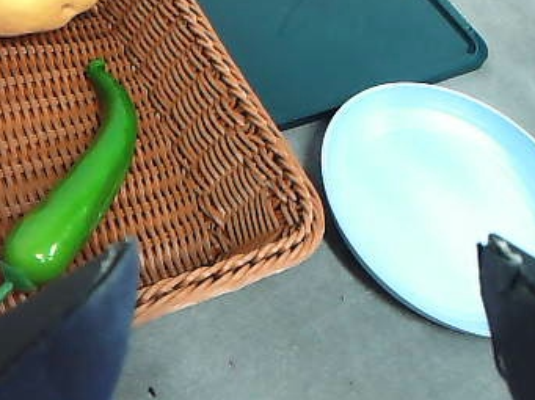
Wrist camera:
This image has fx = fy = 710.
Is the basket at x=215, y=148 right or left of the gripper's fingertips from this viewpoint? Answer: left
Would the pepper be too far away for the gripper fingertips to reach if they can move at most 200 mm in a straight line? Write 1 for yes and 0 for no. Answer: 1
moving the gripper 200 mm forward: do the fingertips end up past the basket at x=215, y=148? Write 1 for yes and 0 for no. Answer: 0
